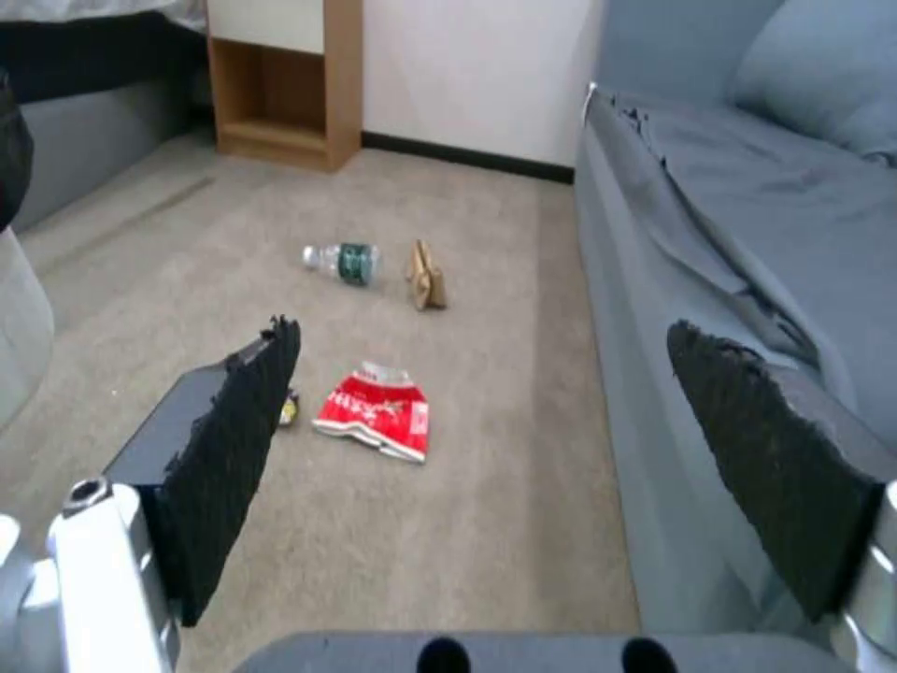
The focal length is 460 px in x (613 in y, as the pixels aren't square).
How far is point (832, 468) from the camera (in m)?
0.075
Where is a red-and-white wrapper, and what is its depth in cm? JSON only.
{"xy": [378, 408], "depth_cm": 67.5}
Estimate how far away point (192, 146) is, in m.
1.544
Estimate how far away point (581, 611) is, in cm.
50.9
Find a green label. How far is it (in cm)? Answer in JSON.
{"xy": [353, 255], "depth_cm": 95.1}
